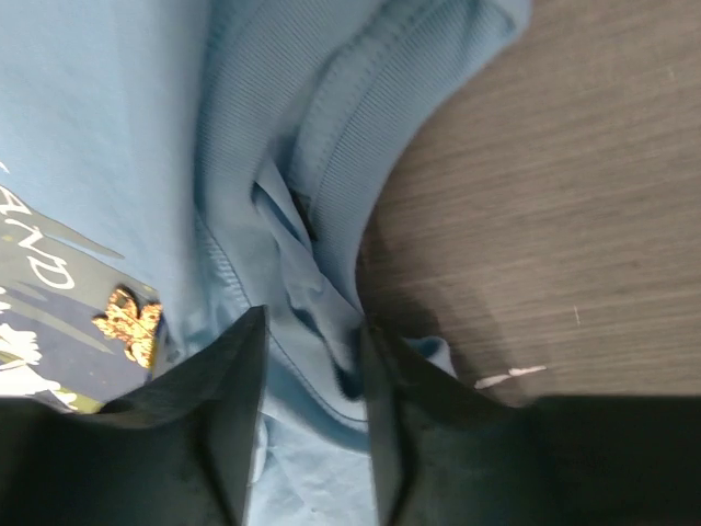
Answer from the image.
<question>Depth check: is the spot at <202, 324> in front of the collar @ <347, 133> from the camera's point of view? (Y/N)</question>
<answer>N</answer>
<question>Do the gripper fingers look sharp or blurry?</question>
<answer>Somewhat blurry</answer>
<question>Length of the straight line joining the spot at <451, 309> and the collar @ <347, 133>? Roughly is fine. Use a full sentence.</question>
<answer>The spot at <451, 309> and the collar @ <347, 133> sit about 7 cm from each other.</answer>
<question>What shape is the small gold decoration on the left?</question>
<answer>It is shaped like a leaf with pointed lobes, much like a maple leaf.</answer>
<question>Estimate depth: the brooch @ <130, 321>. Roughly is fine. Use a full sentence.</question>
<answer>Seen from the camera, the brooch @ <130, 321> lies at a depth of 19 cm.</answer>
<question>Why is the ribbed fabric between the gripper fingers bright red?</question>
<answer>The ribbed fabric isn't red; it is light blue.</answer>
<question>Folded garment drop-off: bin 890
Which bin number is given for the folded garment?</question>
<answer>Bin 890</answer>
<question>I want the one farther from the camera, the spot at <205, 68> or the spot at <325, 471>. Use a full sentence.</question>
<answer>Of the spot at <205, 68> and the spot at <325, 471>, the camera is farther from the spot at <325, 471>.</answer>
